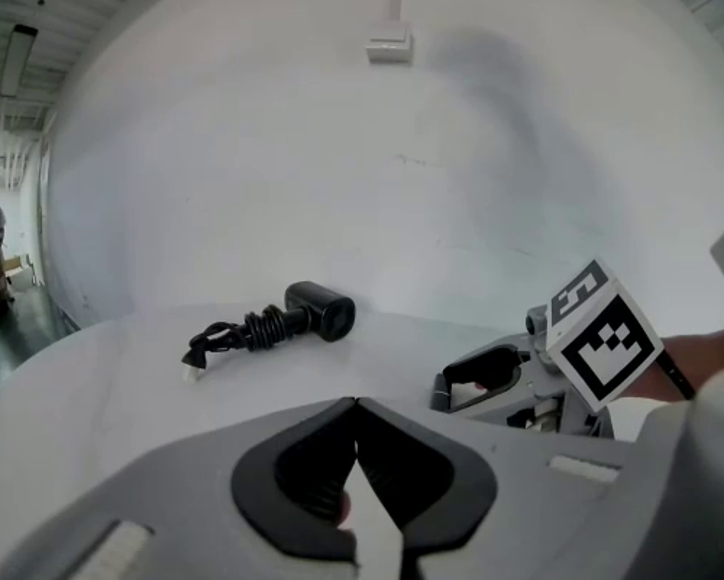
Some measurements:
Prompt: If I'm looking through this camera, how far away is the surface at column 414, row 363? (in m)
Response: about 0.295 meters

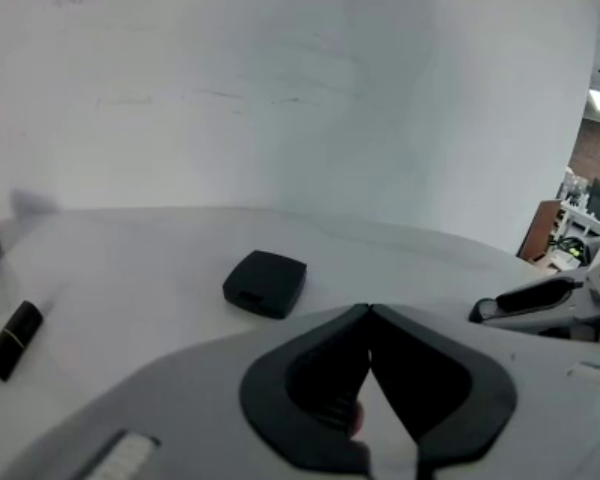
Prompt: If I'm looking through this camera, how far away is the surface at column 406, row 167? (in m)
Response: about 0.421 meters

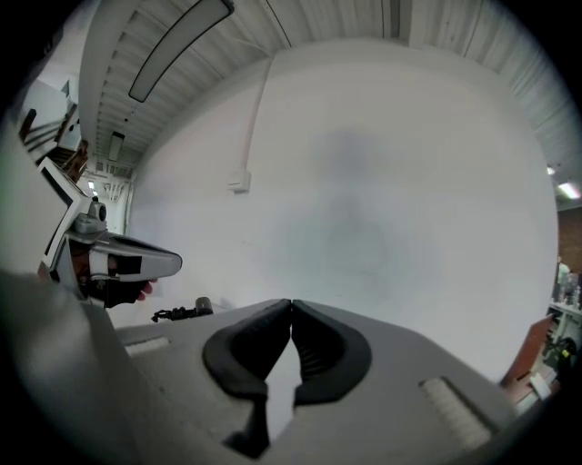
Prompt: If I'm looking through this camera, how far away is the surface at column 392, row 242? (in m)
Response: about 0.358 meters

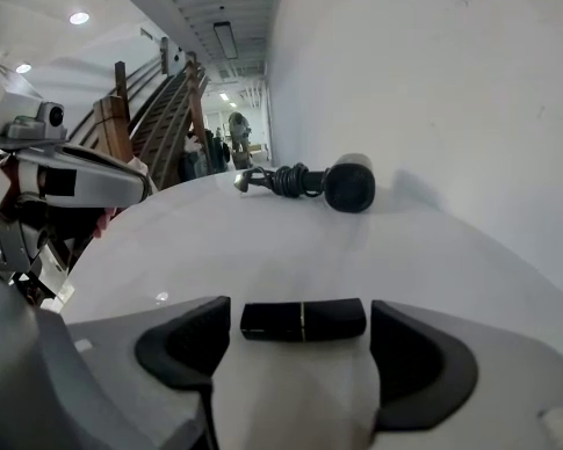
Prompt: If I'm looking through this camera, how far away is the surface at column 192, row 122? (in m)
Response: about 2.336 meters

